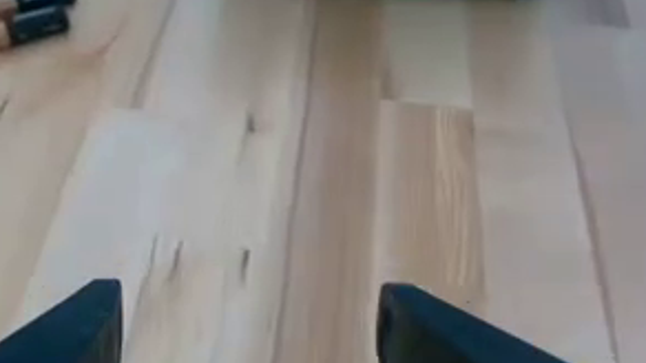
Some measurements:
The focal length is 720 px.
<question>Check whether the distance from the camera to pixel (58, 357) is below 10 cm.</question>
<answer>Yep.</answer>
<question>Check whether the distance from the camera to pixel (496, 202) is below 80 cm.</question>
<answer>Yep.</answer>
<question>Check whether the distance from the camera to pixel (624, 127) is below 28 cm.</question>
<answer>Nope.</answer>
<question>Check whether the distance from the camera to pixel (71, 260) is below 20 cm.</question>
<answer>Nope.</answer>
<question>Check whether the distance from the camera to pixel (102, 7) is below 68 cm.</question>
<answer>Yep.</answer>
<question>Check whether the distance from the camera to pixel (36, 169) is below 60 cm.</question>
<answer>Yep.</answer>
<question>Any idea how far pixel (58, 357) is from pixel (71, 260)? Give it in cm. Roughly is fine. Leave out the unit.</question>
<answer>21</answer>
